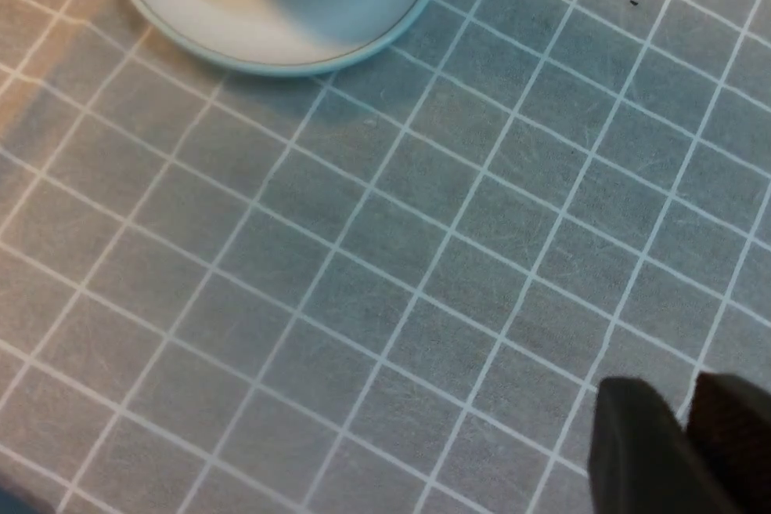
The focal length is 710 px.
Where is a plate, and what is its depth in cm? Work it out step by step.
Location: (274, 41)
Edges: (139, 13), (420, 13)
Apparent size = 420 - 139 = 281 px
Real size ≈ 14.5 cm
Depth = focal length * real size / apparent size = 710 * 14.5 / 281 = 36.6 cm
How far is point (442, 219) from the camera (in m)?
0.378
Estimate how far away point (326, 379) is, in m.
0.352
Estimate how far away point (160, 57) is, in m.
0.380
